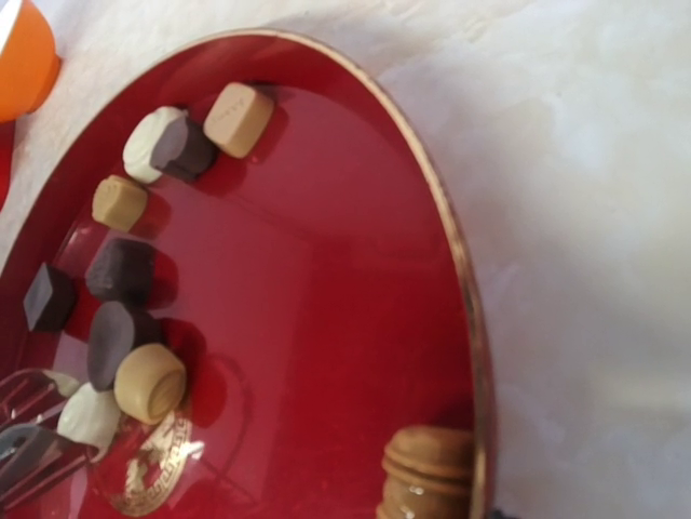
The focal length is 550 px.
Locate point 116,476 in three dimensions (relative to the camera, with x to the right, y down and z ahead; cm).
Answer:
(-8.6, 8.3, 19.5)

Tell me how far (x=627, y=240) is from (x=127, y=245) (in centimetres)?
18.1

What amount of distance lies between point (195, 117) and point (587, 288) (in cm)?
18.0

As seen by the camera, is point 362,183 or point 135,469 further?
point 135,469

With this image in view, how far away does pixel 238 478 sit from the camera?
159 millimetres

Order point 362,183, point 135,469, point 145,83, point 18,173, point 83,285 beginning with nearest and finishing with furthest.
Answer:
point 362,183 < point 135,469 < point 145,83 < point 83,285 < point 18,173

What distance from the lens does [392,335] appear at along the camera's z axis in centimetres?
14.0

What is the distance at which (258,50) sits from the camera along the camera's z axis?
18.8 centimetres

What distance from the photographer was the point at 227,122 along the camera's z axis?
200 millimetres

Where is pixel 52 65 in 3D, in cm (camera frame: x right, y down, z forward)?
(-23.4, -15.8, 40.3)

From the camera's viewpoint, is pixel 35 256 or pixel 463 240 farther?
pixel 35 256

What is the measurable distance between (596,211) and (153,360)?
140 millimetres

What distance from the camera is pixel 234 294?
0.603 ft

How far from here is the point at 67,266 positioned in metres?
0.279

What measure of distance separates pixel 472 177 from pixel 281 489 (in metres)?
0.101

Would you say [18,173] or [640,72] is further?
[18,173]

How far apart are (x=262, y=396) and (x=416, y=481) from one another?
0.068m

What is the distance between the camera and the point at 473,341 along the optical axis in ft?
0.328

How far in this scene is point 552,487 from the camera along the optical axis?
108mm

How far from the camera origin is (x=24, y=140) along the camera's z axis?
423 millimetres

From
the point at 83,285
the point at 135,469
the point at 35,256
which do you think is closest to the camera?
the point at 135,469

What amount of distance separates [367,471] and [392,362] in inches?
1.11

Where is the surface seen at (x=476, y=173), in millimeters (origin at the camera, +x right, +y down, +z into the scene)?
(36, -23, 142)
